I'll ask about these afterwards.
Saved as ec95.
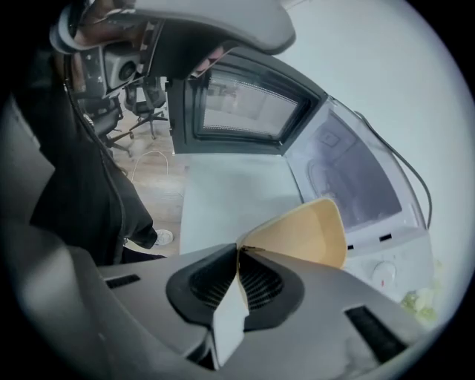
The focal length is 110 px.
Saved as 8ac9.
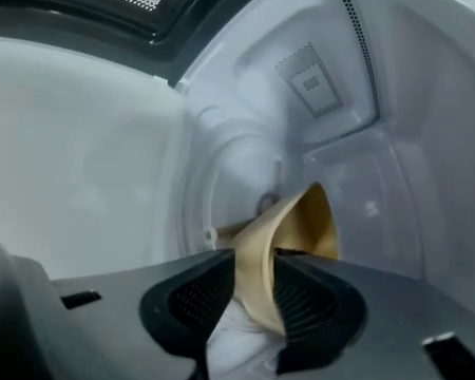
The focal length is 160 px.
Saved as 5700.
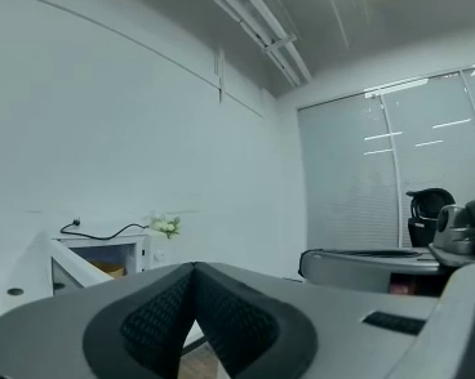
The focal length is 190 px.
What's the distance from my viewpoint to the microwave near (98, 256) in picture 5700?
Looks like 81 centimetres.
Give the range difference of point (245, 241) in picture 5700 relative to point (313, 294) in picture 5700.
Roughly 190 centimetres.
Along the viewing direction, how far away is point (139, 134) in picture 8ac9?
14 centimetres.
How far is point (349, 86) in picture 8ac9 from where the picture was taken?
About 17 centimetres from the camera.
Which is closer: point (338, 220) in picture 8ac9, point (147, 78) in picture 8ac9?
Closer: point (147, 78) in picture 8ac9
